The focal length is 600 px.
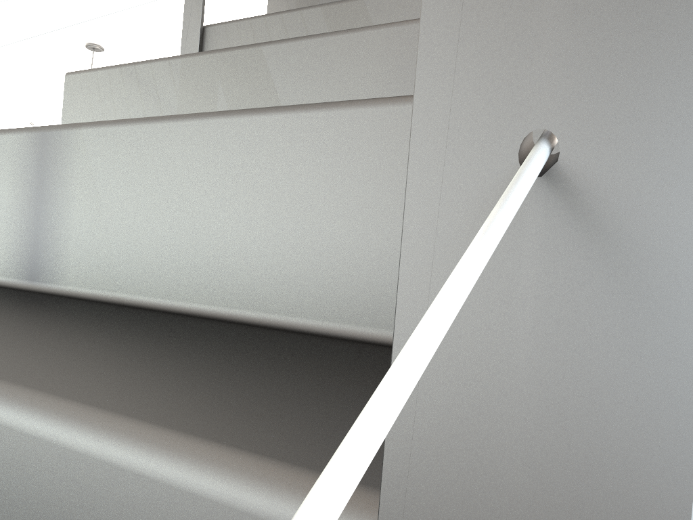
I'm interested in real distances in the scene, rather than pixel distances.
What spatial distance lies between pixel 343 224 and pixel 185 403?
0.79 ft

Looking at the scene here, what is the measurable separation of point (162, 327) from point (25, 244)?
0.31 metres

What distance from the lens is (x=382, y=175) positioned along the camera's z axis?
1.31ft

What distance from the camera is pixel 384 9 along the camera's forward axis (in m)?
0.96

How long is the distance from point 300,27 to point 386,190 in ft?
2.48

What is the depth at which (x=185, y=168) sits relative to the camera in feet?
1.61

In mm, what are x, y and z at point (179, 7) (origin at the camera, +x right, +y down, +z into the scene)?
(-668, -1071, 2394)

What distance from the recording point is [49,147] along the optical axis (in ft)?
1.93

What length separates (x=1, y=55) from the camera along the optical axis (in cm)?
322

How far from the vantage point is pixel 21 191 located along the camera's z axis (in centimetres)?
61

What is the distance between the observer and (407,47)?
2.19ft

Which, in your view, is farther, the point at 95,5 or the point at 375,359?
the point at 95,5

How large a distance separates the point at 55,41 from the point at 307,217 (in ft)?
10.0

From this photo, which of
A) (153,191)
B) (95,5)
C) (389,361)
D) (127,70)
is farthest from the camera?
(95,5)

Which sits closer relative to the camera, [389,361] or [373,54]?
[389,361]

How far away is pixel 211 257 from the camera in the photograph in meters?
0.47

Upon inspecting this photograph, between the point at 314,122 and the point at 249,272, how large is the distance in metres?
0.12

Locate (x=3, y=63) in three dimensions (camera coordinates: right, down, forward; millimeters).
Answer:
(-1920, -1185, 3360)

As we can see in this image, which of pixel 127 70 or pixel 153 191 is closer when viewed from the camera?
pixel 153 191

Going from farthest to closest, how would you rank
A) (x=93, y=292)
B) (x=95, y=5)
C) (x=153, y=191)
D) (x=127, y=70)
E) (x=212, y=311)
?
(x=95, y=5) → (x=127, y=70) → (x=93, y=292) → (x=153, y=191) → (x=212, y=311)

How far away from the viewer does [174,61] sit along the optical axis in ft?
2.80

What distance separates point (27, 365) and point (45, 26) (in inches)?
119

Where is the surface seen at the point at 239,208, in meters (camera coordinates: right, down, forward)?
(-0.08, -0.05, 0.46)
